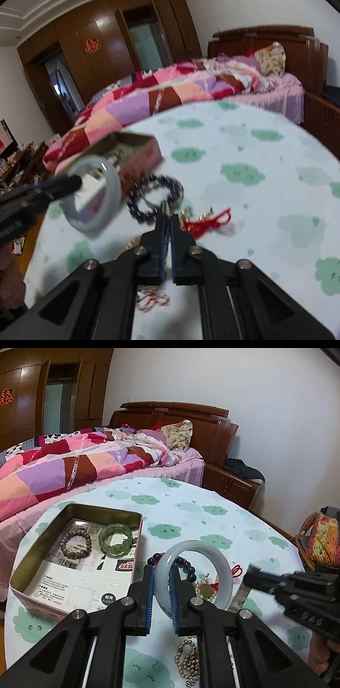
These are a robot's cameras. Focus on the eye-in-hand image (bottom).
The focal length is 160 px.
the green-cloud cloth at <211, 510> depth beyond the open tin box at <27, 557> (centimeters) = 26.6
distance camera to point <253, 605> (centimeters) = 19.9
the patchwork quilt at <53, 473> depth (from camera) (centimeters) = 59.6
